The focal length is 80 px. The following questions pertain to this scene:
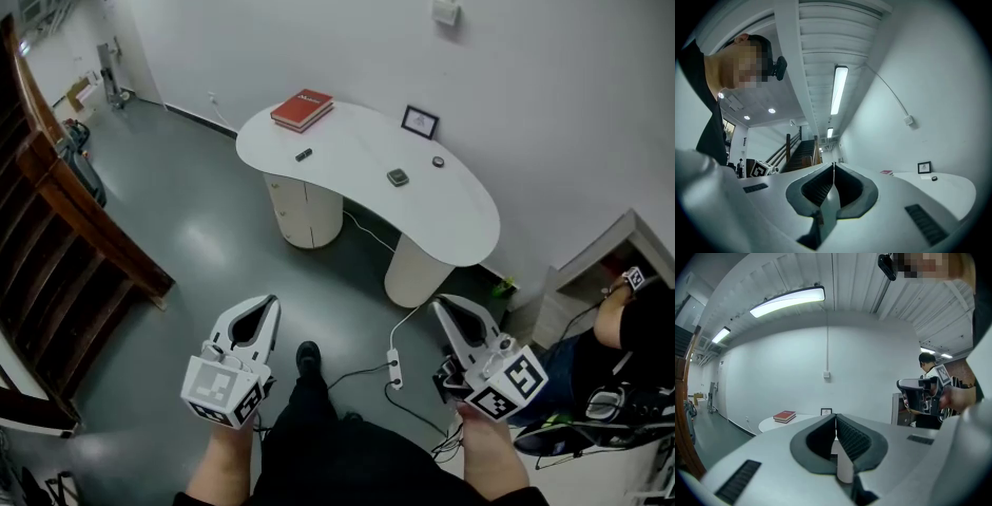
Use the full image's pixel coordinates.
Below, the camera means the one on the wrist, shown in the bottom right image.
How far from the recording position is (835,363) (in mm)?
1162

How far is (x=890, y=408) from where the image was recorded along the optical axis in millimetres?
1071

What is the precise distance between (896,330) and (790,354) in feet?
6.743

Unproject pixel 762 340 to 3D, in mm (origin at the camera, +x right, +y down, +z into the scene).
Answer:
(-1506, -807, 1257)

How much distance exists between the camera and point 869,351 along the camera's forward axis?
3.820 feet

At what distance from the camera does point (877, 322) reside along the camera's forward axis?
121.7cm

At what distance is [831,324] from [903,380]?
143.2 cm

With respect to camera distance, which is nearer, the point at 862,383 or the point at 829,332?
the point at 862,383

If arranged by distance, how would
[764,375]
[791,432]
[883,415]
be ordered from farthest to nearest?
[764,375] → [883,415] → [791,432]

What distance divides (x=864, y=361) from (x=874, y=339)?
1.523 feet

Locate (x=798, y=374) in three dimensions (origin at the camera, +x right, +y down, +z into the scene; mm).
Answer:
(-539, -78, 1163)

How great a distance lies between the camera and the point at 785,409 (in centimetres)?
111.6

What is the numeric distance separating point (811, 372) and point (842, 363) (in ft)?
1.565

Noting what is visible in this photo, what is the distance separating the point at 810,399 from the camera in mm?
1124

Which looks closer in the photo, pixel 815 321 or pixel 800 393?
pixel 800 393

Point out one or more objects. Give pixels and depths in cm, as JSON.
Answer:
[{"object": "book", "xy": [785, 415], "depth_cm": 81.9}]

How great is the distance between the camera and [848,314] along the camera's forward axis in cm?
124.6

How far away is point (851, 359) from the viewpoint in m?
1.159
